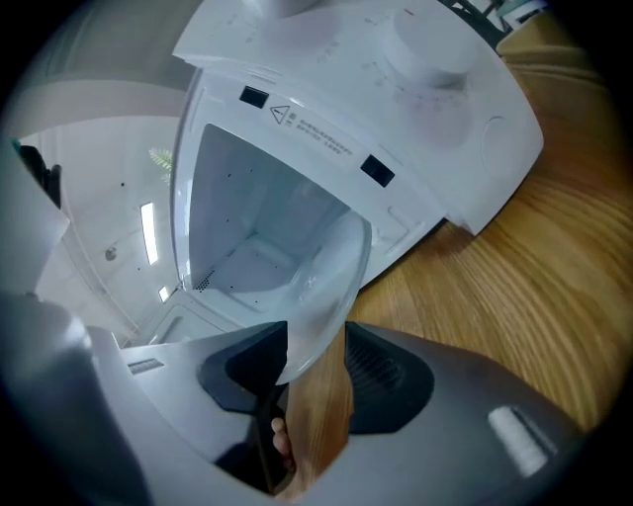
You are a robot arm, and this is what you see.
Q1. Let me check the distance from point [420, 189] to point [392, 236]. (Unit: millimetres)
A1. 42 millimetres.

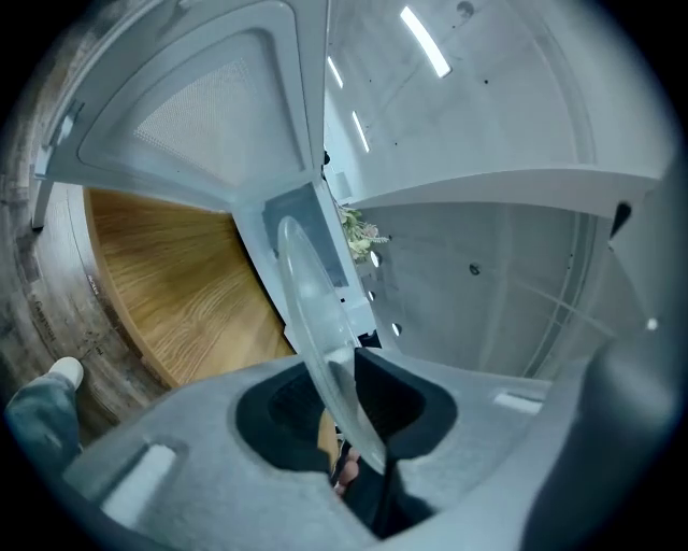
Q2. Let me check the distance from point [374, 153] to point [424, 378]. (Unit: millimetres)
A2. 4945 millimetres.

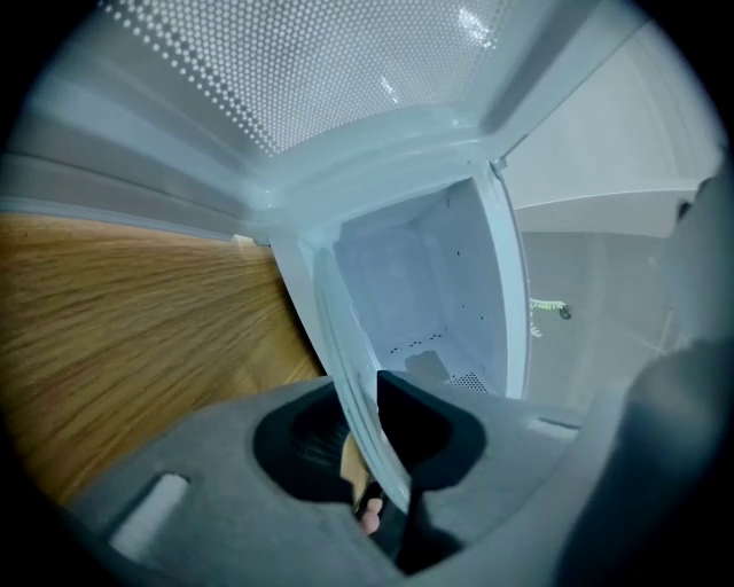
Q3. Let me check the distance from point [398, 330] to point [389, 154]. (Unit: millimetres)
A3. 395 millimetres.

